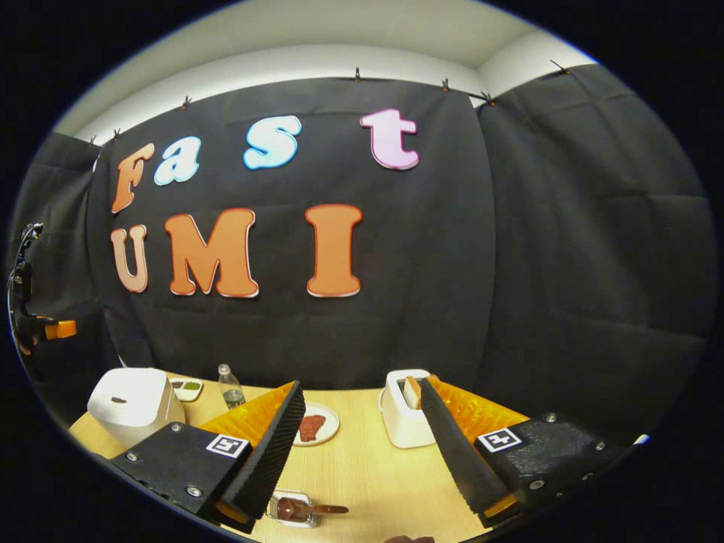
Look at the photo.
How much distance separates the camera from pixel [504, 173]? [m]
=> 0.656 m
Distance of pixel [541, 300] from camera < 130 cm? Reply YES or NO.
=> YES
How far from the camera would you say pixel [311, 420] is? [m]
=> 0.532 m
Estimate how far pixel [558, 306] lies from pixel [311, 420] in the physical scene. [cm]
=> 75.3 cm
